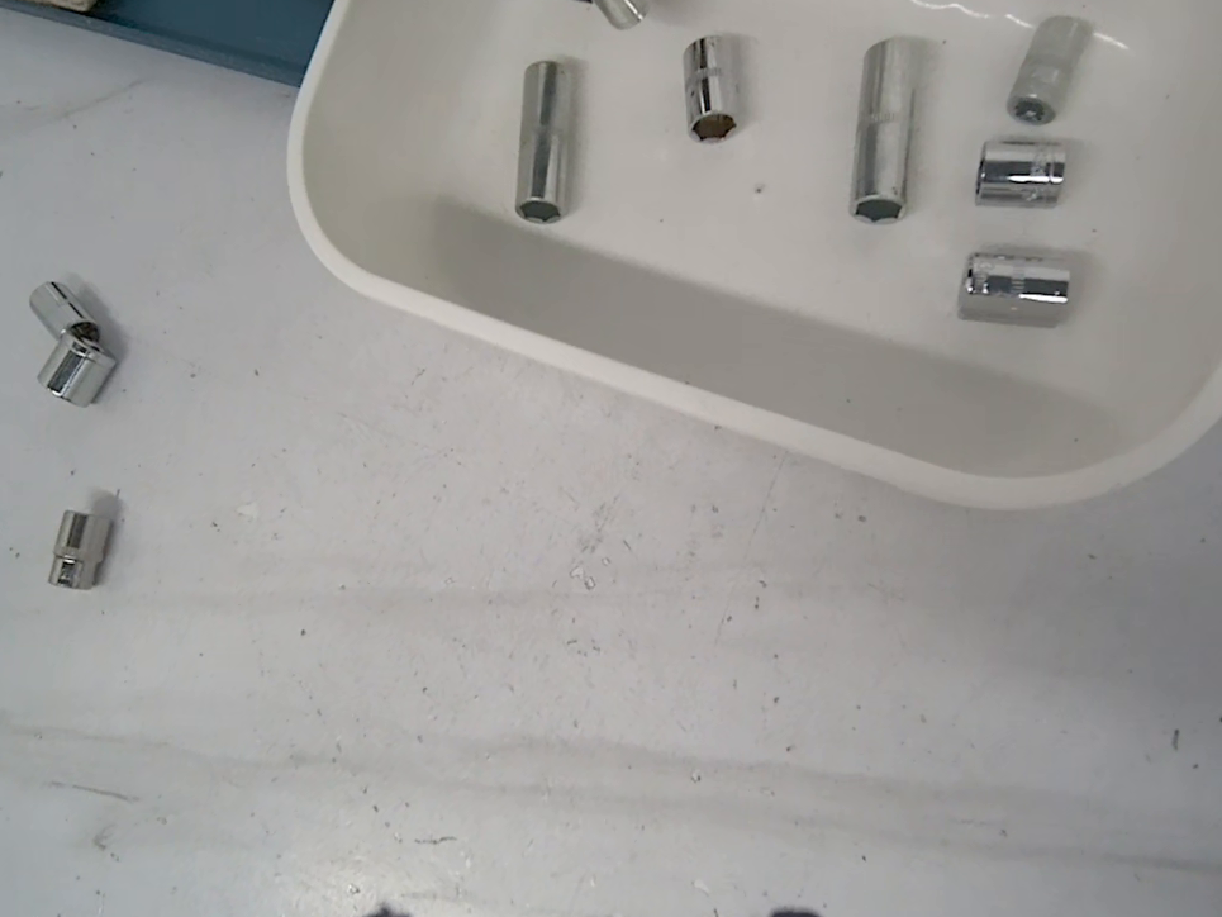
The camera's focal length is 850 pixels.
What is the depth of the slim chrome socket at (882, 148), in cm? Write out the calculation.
Physical span: about 5.4 cm
Edges: (873, 222), (896, 38)
Span in the image = sqrt((896 - 873)^2 + (222 - 38)^2) = 185 px
Distance = focal length * physical span / span in the image = 850 * 5.4 / 185 = 24.8 cm
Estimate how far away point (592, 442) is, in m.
0.28
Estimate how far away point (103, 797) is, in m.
0.30
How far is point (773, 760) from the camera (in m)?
0.24
